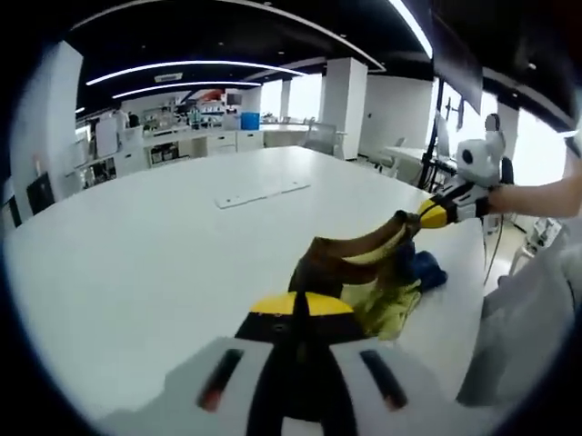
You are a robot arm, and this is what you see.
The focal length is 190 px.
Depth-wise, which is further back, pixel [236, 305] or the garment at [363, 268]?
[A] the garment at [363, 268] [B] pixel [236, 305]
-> [B] pixel [236, 305]
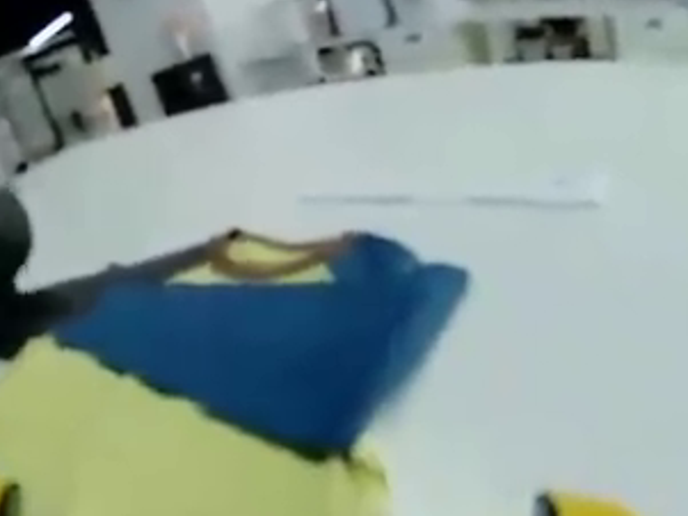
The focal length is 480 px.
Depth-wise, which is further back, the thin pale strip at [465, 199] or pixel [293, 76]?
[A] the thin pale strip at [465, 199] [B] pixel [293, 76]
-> [B] pixel [293, 76]
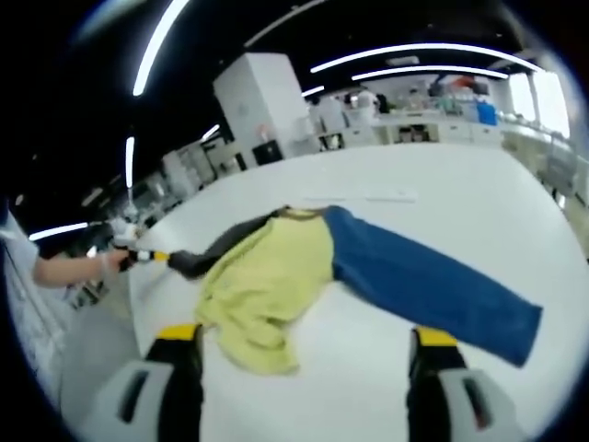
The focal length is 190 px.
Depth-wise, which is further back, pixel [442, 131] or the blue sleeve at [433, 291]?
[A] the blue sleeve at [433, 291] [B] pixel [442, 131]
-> [B] pixel [442, 131]
